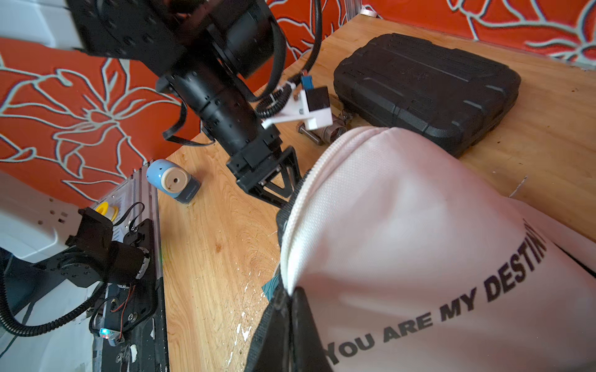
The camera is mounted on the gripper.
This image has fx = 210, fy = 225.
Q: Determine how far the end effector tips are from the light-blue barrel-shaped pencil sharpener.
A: 0.390 m
